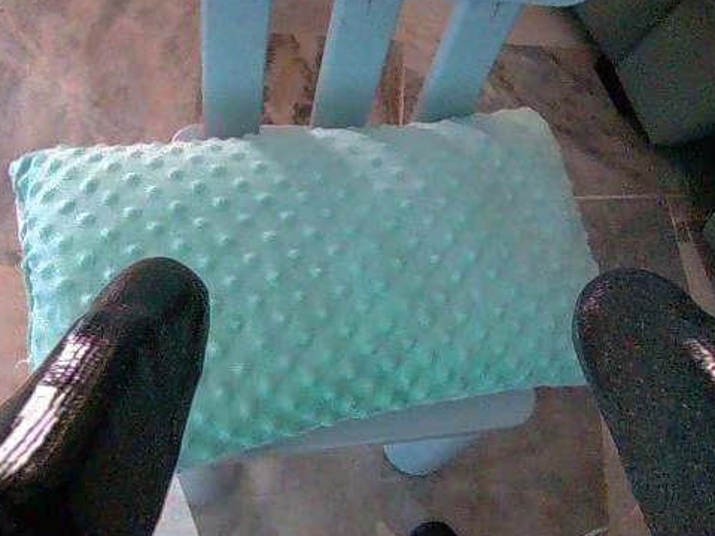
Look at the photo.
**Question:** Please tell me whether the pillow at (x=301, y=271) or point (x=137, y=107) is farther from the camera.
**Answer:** point (x=137, y=107)

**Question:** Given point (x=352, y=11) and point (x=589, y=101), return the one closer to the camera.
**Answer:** point (x=352, y=11)

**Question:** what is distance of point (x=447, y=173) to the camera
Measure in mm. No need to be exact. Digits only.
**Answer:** 442

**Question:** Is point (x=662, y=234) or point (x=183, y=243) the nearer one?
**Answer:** point (x=183, y=243)

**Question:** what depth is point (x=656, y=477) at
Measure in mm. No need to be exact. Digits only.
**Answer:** 83

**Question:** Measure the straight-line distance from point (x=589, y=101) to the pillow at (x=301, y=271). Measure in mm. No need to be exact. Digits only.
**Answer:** 830

